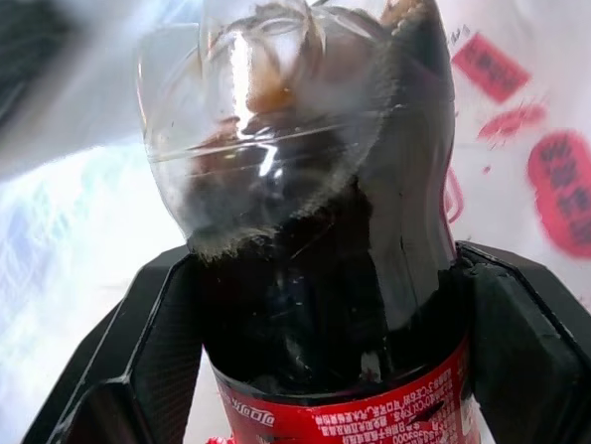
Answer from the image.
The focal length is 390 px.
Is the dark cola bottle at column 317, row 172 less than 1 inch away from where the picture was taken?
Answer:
no
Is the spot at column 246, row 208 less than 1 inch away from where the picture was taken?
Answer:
no
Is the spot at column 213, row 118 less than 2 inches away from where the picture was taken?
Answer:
no
